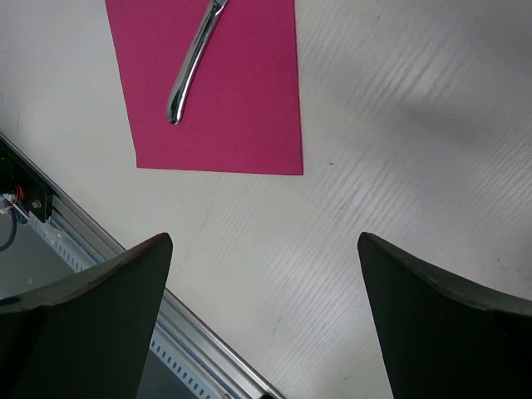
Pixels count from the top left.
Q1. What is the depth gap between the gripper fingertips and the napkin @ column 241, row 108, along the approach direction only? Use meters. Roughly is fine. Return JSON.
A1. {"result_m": 0.15}

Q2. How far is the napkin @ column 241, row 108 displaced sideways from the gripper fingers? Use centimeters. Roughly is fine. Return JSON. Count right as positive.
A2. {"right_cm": -2}

